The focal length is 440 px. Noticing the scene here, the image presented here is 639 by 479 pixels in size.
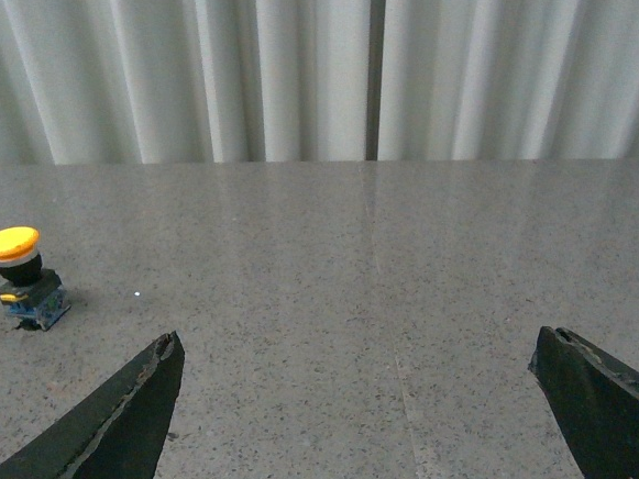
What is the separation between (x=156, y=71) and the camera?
652mm

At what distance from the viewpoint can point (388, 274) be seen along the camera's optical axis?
1.373 ft

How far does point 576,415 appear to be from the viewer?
87 mm

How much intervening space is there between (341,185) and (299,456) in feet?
1.355

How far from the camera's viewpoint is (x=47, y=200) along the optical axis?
572 mm

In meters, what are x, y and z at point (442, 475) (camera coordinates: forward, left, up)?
(0.243, -0.069, -0.132)

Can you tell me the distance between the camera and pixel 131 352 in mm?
324

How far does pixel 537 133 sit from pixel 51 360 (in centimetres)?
72.5

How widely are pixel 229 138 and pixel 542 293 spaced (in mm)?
501

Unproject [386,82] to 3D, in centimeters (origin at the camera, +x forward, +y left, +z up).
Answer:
(65.9, -10.0, 23.5)

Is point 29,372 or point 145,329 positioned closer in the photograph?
point 29,372

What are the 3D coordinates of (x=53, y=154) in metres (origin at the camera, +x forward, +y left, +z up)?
(0.698, 0.432, 0.138)

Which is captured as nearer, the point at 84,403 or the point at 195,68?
the point at 84,403

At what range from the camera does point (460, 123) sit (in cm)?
69.8

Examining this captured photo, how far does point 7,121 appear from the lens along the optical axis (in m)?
0.704

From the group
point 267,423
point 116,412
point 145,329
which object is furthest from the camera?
point 145,329

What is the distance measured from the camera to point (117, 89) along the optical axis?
684 millimetres

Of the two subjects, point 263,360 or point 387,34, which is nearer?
point 263,360

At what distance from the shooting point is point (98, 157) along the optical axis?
72.6 cm

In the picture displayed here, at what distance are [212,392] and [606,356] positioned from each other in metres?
0.255

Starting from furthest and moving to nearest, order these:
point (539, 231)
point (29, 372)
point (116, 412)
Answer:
point (539, 231), point (29, 372), point (116, 412)

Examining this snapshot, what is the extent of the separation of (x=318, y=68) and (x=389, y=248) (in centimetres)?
34.9

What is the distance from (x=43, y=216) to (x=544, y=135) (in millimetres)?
737
